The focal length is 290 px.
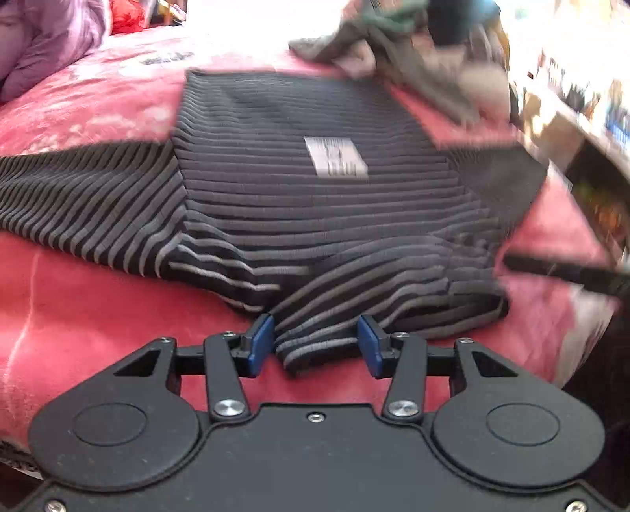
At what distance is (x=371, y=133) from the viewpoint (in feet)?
1.08

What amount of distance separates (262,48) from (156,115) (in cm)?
45.0

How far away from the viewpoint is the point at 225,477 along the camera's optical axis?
0.04m

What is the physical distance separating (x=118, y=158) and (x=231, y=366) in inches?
9.60

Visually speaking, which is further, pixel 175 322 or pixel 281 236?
pixel 281 236

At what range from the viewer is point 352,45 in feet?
1.45

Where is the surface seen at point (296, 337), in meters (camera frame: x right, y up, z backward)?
(-0.011, -0.045, -0.155)

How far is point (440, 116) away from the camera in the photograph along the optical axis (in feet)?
1.39

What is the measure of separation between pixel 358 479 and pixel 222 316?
141 millimetres

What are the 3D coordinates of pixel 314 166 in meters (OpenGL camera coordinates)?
(-0.001, 0.083, -0.267)

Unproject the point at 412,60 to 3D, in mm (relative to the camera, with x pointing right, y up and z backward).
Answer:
(184, 374, -453)

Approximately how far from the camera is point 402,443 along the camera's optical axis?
5.0cm

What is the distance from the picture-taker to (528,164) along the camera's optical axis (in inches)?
15.86

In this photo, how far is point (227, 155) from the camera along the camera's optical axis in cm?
24.7

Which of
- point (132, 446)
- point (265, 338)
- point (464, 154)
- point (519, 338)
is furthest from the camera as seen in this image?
point (464, 154)

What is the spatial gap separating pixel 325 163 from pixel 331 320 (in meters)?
0.17

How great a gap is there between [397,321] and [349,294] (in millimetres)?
35

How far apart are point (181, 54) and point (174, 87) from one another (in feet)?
0.86

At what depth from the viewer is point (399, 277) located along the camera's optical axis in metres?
0.19

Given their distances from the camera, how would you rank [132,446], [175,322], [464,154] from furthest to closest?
[464,154]
[175,322]
[132,446]

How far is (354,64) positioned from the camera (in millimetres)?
454

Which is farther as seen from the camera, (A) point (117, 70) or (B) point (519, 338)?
(A) point (117, 70)

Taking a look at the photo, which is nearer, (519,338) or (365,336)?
(365,336)
